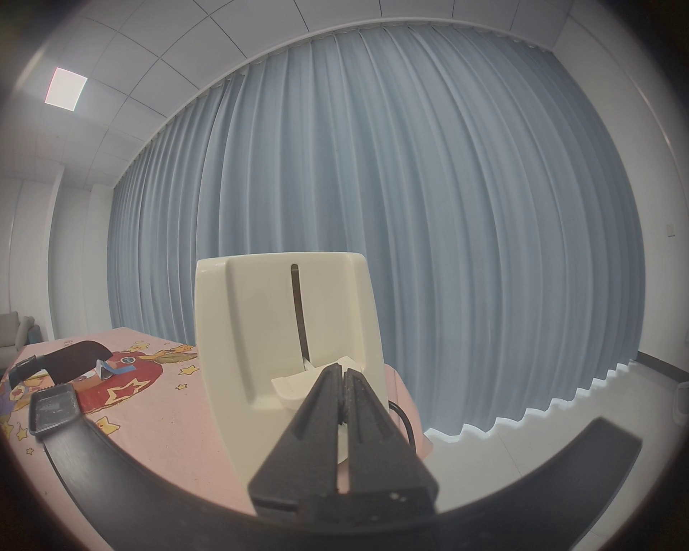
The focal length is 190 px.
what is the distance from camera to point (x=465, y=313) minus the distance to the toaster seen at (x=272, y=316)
58.1 centimeters behind.
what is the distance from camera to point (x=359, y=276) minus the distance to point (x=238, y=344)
3.7 centimeters behind.
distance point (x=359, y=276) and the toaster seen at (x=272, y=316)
It's about 6.1 centimeters.
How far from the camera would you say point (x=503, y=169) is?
It's 57.4 centimeters away.
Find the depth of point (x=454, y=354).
It's 70.4 centimeters away.
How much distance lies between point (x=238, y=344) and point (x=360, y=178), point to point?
~78.5 centimeters
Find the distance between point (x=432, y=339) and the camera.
It's roughly 73.4 centimeters from the lens.
